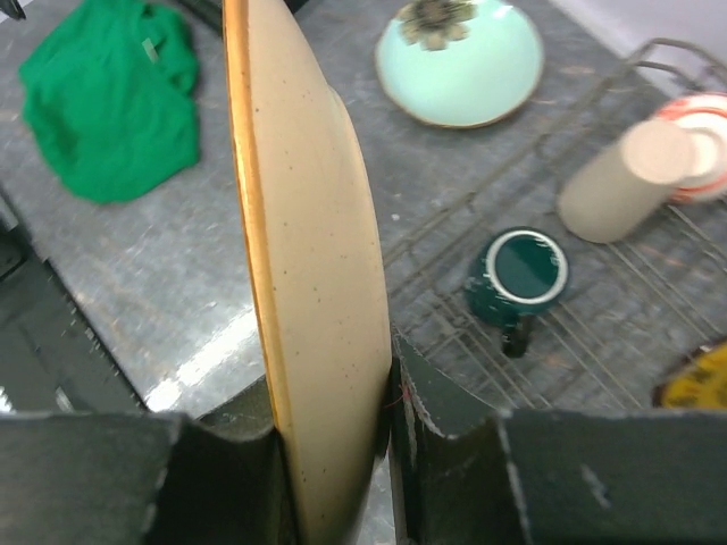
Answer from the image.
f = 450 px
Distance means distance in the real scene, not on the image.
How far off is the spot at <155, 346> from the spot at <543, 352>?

I get 43.2 cm.

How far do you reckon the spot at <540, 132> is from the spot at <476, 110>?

Approximately 8.2 cm.

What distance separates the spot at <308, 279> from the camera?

Maybe 7.7 cm.

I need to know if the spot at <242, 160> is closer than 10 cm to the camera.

yes

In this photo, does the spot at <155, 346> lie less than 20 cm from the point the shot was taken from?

no

